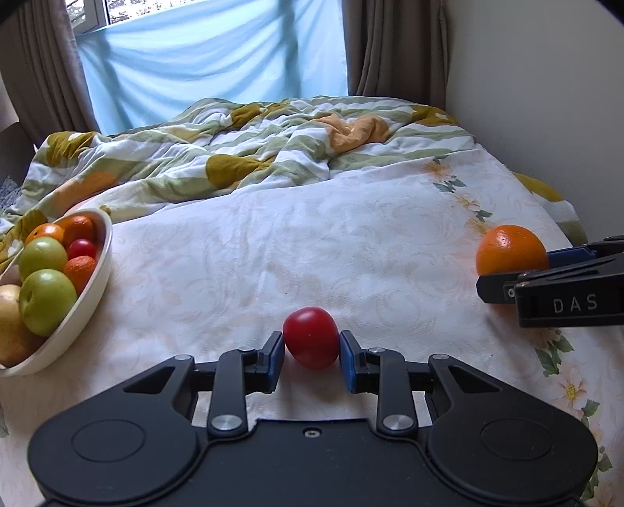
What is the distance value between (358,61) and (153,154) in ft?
3.048

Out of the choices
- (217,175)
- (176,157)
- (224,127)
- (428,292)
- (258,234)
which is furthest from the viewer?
(224,127)

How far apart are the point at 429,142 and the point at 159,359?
0.792 meters

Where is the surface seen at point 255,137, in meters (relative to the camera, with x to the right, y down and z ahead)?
(-0.171, -0.408, 0.801)

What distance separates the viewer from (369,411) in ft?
0.447

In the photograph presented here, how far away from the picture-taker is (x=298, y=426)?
0.062 meters

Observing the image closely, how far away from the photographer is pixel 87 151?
65.8cm

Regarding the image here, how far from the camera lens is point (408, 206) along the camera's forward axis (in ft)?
0.791

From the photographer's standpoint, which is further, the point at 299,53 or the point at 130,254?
the point at 299,53

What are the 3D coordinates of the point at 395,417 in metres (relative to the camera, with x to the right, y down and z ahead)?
(0.021, 0.036, 0.064)

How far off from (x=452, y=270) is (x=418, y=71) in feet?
4.156

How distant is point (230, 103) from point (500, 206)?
3.624 feet

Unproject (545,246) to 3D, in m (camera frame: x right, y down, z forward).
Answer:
(0.202, -0.023, 0.191)

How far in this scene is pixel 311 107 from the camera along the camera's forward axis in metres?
0.885

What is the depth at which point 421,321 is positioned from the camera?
168mm

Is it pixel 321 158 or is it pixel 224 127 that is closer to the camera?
pixel 321 158

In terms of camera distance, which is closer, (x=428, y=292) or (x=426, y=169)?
(x=428, y=292)

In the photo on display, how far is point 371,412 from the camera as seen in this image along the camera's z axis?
13.6cm

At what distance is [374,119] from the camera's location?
2.418ft

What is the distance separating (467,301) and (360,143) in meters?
0.646

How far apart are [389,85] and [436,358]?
4.376 ft

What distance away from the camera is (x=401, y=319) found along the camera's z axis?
171 mm

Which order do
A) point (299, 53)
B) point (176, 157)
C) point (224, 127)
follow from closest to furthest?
point (176, 157), point (224, 127), point (299, 53)
